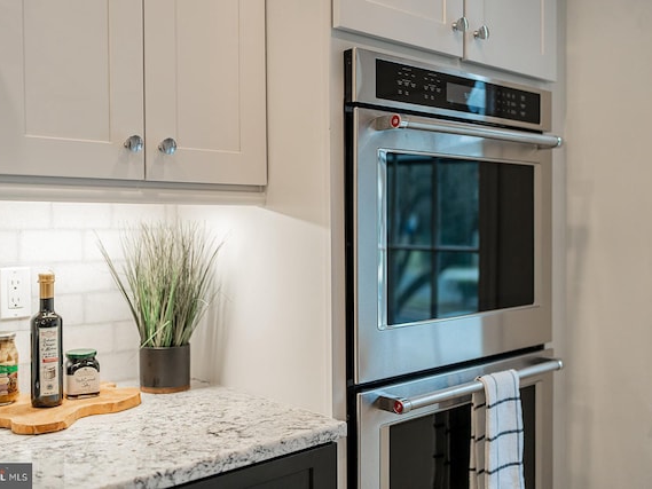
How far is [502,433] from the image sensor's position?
1.76 m

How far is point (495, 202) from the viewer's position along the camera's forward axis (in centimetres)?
189

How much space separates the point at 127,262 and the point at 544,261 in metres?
1.19

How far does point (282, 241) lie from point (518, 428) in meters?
0.79

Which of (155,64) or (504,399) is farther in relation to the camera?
(504,399)

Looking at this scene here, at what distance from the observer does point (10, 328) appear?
1675mm

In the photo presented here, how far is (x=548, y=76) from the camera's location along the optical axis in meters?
2.05

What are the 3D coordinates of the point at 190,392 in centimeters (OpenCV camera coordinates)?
(-33, 37, 172)

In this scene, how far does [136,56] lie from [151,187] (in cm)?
27

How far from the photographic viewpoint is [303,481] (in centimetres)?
141

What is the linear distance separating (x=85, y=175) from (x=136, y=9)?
0.37 meters

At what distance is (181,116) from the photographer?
1515 mm

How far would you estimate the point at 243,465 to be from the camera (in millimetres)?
1296

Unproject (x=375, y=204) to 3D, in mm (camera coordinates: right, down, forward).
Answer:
(109, -89, 1545)

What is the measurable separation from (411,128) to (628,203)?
0.85 m

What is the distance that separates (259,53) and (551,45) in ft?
3.07

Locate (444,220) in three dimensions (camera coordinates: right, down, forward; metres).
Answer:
(0.29, -0.06, 1.72)

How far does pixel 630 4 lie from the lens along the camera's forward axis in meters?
2.03

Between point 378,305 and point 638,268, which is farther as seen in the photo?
point 638,268

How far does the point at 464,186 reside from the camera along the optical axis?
1.78 metres

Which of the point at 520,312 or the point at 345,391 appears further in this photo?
the point at 520,312
